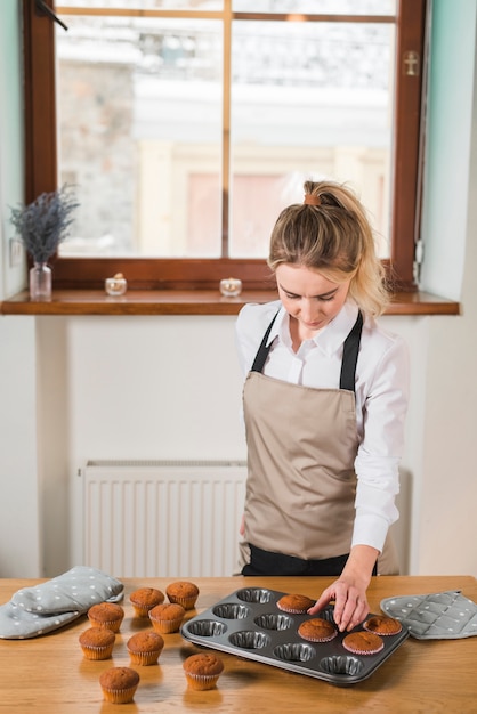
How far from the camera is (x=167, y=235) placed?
3434 millimetres

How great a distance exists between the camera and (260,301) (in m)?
3.16

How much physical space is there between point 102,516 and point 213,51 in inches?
63.7

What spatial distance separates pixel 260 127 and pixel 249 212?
299 mm

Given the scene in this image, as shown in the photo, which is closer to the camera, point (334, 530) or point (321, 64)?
point (334, 530)

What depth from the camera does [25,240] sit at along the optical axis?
3074mm

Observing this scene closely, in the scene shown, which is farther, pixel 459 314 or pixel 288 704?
pixel 459 314

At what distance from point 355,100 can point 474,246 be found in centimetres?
71

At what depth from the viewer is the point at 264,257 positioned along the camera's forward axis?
3.44 m

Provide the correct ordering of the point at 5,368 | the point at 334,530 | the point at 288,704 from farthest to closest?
the point at 5,368 > the point at 334,530 > the point at 288,704

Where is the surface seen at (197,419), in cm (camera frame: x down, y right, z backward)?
(21, -14, -329)

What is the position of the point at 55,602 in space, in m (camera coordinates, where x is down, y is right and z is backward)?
(0.45, -0.34, -1.78)

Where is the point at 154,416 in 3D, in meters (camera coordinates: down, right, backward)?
(0.20, -0.28, -3.28)

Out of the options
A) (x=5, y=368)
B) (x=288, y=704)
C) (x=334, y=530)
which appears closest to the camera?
(x=288, y=704)

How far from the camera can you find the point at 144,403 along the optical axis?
10.7 ft

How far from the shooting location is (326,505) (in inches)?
85.2

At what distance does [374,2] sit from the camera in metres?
3.35

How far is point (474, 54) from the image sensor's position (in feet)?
9.87

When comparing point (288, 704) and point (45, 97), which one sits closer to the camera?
point (288, 704)

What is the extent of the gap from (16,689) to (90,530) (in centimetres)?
169

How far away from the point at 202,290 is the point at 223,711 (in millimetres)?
2084

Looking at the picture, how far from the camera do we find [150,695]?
1516 millimetres

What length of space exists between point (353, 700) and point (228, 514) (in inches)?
68.1
